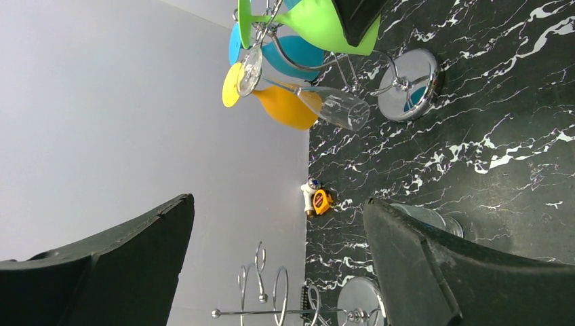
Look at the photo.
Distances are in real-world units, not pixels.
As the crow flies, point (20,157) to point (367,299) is 74.2cm.
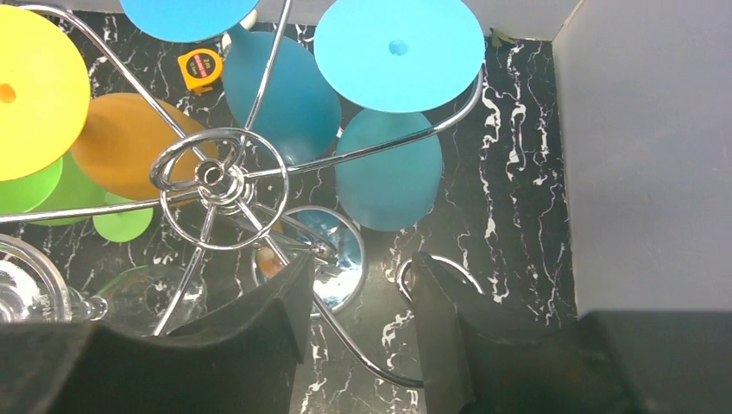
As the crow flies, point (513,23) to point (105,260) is 64.8cm.
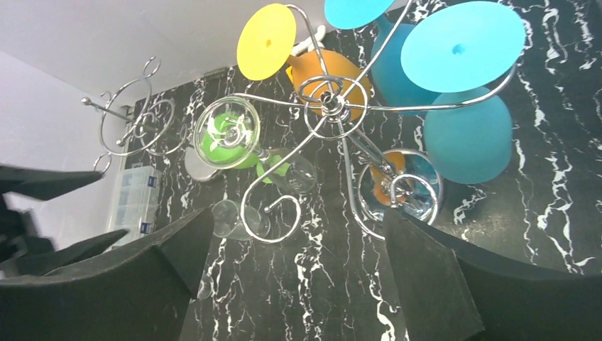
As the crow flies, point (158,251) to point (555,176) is 54.2cm.
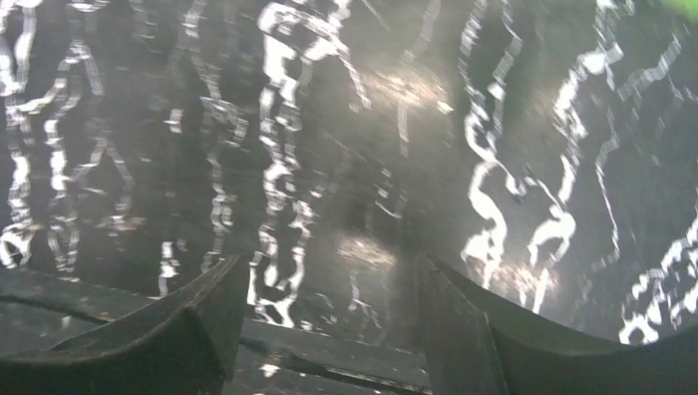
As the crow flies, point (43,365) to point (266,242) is 25.6cm.
